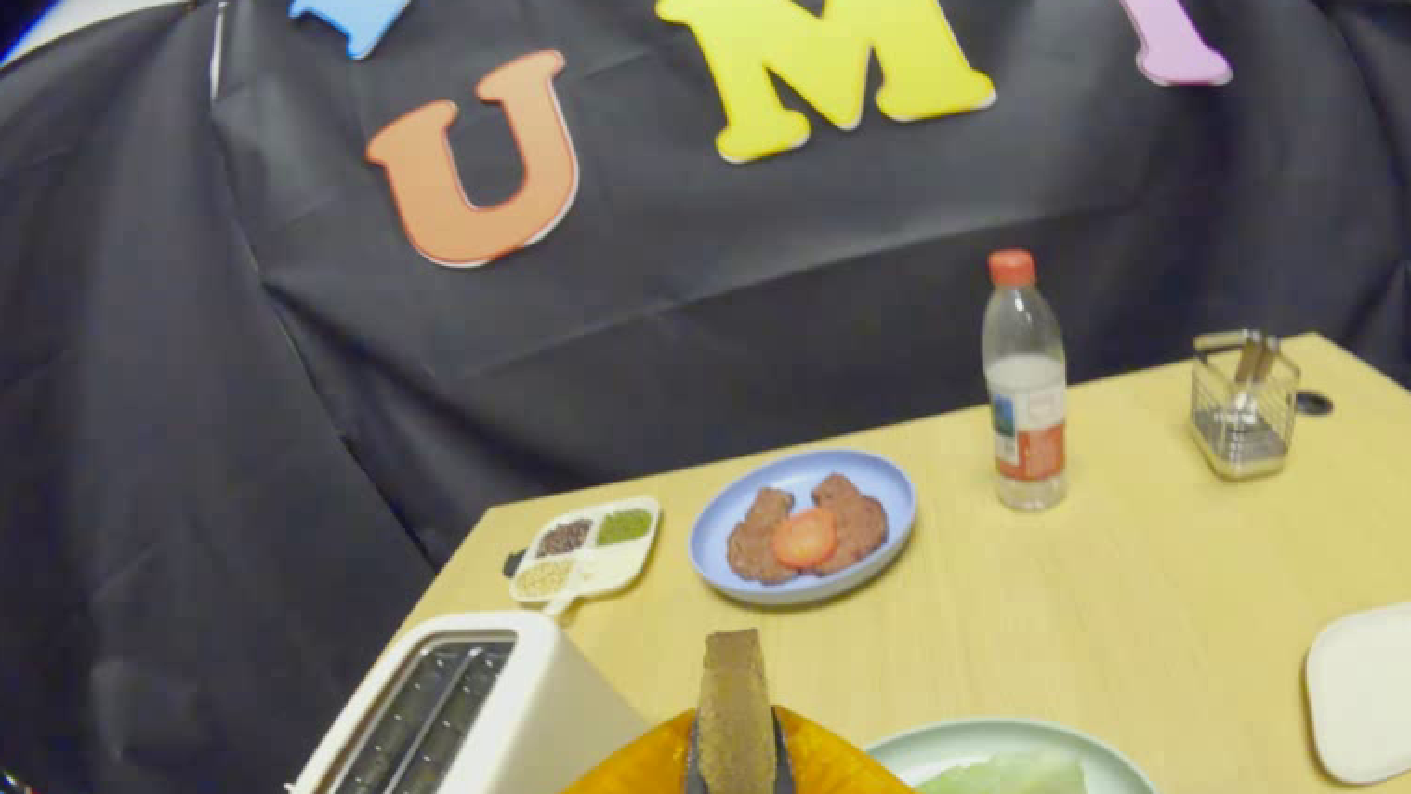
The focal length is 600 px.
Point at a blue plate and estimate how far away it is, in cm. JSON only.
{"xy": [802, 469], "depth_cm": 62.7}
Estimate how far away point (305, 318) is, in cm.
76.4
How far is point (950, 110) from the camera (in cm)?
60.1
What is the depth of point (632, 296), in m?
0.77
